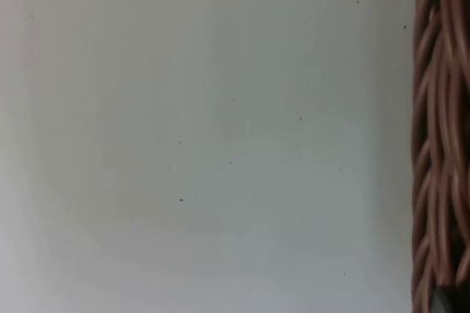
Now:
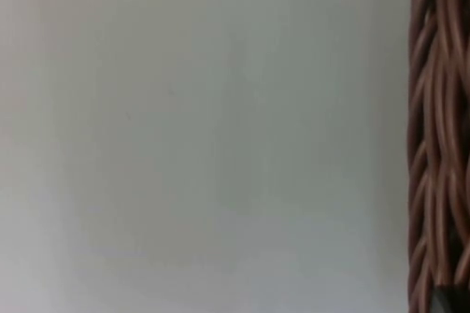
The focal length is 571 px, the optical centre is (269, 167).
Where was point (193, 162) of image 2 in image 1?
[171, 46]
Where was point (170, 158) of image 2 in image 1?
[146, 43]
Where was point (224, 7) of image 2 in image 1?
out of view
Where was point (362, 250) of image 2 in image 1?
[351, 135]
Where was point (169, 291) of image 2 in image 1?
[156, 180]
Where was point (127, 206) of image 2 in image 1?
[105, 94]
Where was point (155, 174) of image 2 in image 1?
[131, 60]
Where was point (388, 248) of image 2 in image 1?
[378, 131]
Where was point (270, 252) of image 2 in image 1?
[257, 139]
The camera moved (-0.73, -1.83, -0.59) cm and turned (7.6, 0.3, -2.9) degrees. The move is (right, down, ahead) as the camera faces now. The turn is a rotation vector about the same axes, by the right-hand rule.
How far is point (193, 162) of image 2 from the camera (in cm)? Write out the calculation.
Same point in image 1: (171, 46)
Lens distortion: small
Without the rotation = (171, 46) rotated by (-7.6, -0.3, 2.9) degrees = (174, 119)
Disparity in y = 119 - 162 = -43 px
Pixels from centre = 119 - 167 = -48 px
Depth = (focal length * move down - pixels from centre * move ahead) / disparity = (571 * (-1.83) - (-48) * (-0.59)) / (-43) = (-1044.93 - 28.32) / (-43) = -1073.25 / (-43) = 25.0 cm
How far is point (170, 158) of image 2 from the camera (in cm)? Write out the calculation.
Same point in image 1: (146, 43)
Lens distortion: small
Without the rotation = (146, 43) rotated by (-7.6, -0.3, 2.9) degrees = (150, 114)
Disparity in y = 114 - 158 = -44 px
Pixels from centre = 114 - 167 = -53 px
Depth = (focal length * move down - pixels from centre * move ahead) / disparity = (571 * (-1.83) - (-53) * (-0.59)) / (-44) = (-1044.93 - 31.27) / (-44) = -1076.2 / (-44) = 24.5 cm
